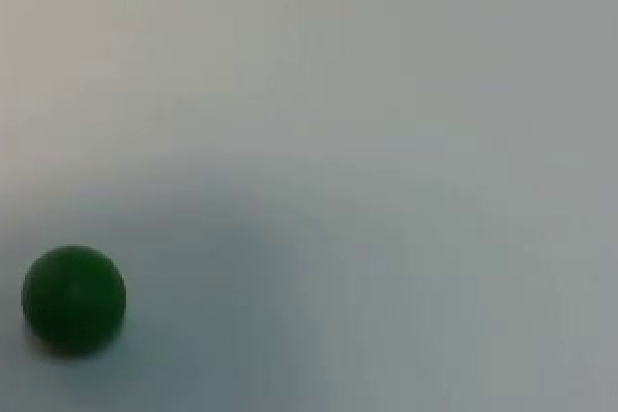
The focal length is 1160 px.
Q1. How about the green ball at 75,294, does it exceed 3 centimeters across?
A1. yes

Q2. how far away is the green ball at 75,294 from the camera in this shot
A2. The green ball at 75,294 sits about 47.0 centimeters away.

